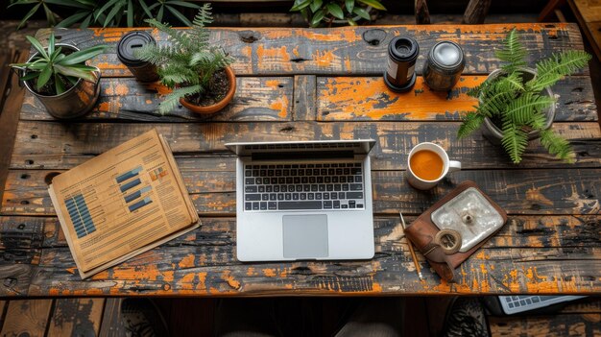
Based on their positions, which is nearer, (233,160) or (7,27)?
(233,160)

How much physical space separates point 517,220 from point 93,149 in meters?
1.35

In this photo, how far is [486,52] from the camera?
1469mm

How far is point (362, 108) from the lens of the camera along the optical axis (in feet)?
4.67

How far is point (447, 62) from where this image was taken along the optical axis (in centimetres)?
132

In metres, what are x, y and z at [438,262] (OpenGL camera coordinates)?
(0.39, -0.27, -1.24)

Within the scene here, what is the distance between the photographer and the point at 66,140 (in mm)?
1418

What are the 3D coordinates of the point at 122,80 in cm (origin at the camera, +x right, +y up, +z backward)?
(-60, 30, -147)

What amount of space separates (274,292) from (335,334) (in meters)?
0.37

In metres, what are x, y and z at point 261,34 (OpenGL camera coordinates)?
(-0.14, 0.47, -1.51)

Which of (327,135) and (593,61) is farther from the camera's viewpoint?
(593,61)

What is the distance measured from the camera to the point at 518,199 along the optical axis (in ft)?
4.37

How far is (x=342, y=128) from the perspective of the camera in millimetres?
1406

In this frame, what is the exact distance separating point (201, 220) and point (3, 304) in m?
1.27

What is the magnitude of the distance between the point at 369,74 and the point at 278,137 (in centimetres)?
37

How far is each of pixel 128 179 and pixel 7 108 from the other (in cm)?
139

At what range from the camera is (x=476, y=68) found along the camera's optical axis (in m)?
1.45

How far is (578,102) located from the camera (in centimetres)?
141

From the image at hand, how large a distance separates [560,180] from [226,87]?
1088 millimetres

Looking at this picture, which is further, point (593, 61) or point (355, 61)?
point (593, 61)

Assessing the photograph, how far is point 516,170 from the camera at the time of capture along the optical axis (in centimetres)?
136
